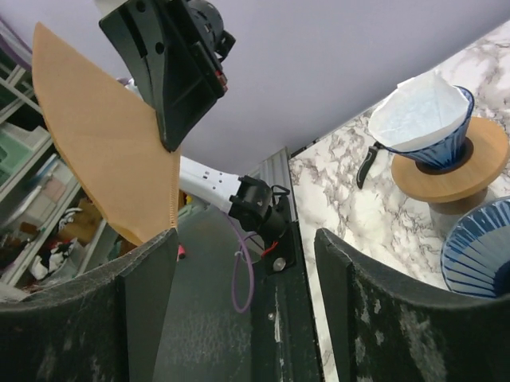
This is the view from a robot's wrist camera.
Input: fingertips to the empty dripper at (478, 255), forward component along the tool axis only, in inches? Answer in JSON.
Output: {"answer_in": 1.4}
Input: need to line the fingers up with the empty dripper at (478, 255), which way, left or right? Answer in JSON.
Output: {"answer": "right"}
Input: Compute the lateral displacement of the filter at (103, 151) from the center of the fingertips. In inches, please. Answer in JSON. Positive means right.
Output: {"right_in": -3.2}
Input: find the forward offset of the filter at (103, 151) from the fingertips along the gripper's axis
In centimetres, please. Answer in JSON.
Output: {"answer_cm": 5.3}
